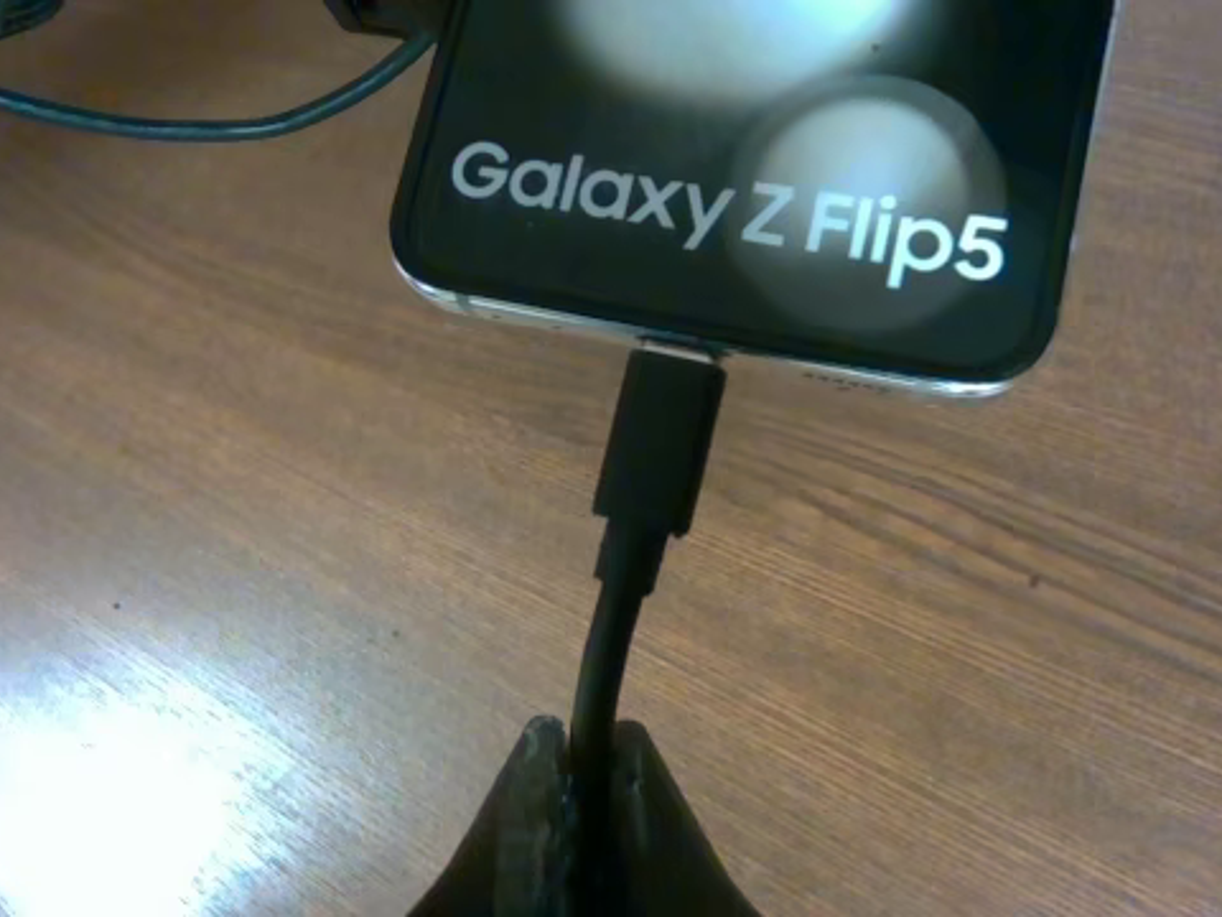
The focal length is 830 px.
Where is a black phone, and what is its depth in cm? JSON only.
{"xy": [726, 177], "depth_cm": 8.3}
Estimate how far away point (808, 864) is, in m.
0.260
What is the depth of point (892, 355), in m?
0.080
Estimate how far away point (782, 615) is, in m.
0.290
